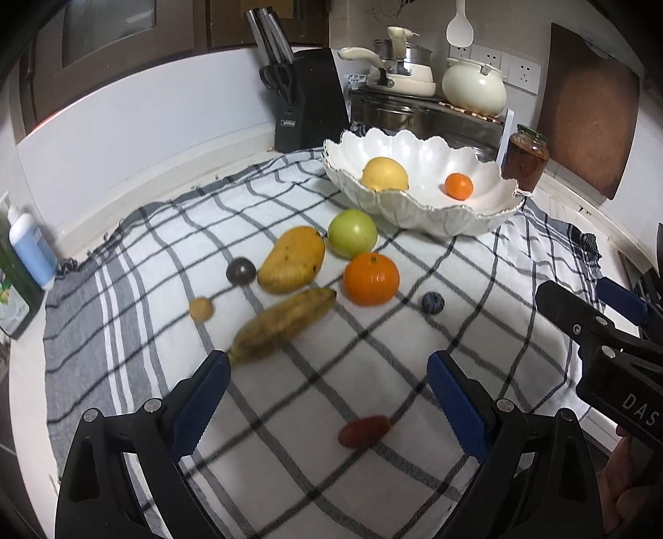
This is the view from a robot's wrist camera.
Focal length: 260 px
Prompt: How far back from the lens is the small tan fruit seen at x=201, y=309?
a) 3.7 inches b) 16.3 inches c) 34.2 inches d) 7.8 inches
Response: d

Prompt: How far back from the lens is the green apple seen at x=352, y=233?
a) 5.2 inches b) 9.1 inches c) 28.4 inches d) 16.1 inches
Response: b

Prompt: How far back from the lens is the black knife block seen at x=309, y=100?
a) 9.1 inches b) 15.3 inches
Response: b

Prompt: How far back from the lens is the red fruit seen at x=364, y=431?
a) 2.6 inches b) 10.8 inches c) 1.3 inches d) 5.3 inches
Response: d

Prompt: How far back from the lens is the banana seen at x=282, y=324?
a) 23.7 inches b) 7.1 inches c) 10.6 inches d) 15.8 inches
Response: b

Prompt: How far back from the lens is the mango seen at x=292, y=260?
a) 8.4 inches b) 5.9 inches
Response: a

Prompt: Give me the range from the camera to the blue plum seen at x=433, y=303.
a) 19.4 inches b) 12.5 inches c) 30.1 inches d) 8.1 inches
Response: d

